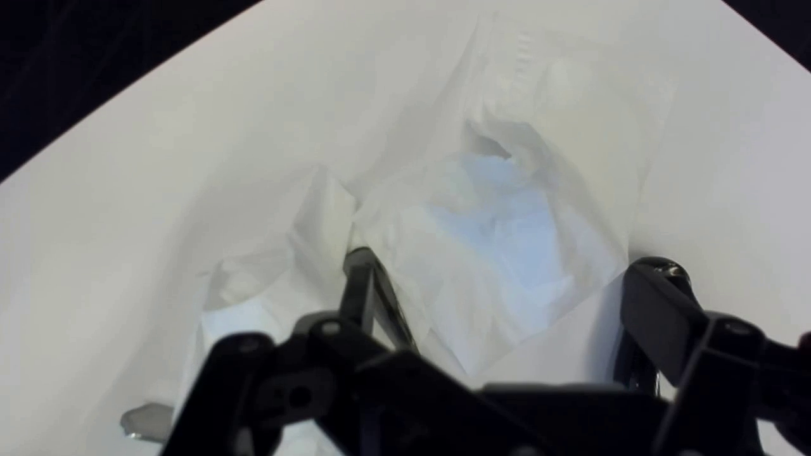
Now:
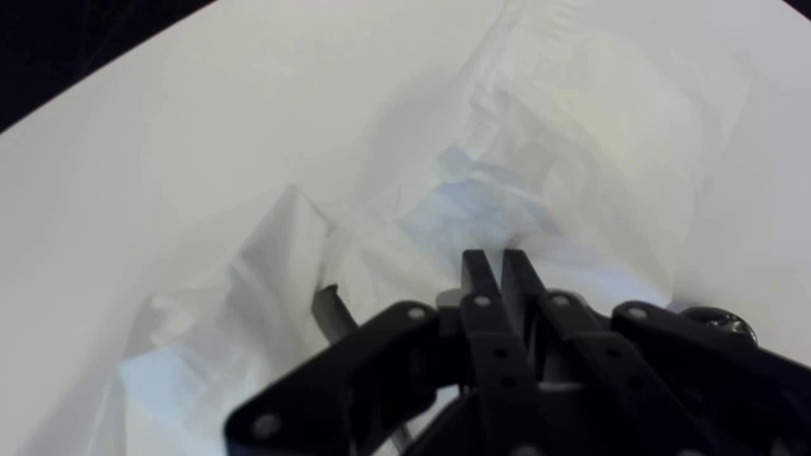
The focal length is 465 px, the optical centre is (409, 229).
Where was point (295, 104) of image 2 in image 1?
[320, 97]
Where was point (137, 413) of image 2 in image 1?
hidden
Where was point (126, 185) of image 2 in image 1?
[181, 168]
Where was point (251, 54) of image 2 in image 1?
[281, 53]
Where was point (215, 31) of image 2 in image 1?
[250, 34]
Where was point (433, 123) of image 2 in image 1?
[435, 111]
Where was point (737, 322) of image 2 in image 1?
[675, 267]
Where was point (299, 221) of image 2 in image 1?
[328, 195]
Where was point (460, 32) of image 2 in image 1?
[457, 32]
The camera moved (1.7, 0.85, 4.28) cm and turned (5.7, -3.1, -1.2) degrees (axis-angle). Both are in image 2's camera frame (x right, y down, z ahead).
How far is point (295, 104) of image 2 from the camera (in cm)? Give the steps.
Match in image 1: (320, 97)
Lens distortion: small
With the camera's turn undone = (320, 97) rotated by (-5.7, 3.1, 1.2) degrees = (350, 145)
Shift in x = 350 − 295 = 55 px
Pixels from centre = 350 − 409 = -59 px
Depth = (focal length × move right − pixels from centre × move ahead) ÷ shift = (465 × 1.7 − (-59) × 4.28) ÷ 55 = (790.5 − (-252.52)) ÷ 55 = 1043.02 ÷ 55 = 19.0 cm
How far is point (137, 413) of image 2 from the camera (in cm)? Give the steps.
Match in image 1: hidden, so can't triangulate
Depth by eye ≈ 15.6 cm
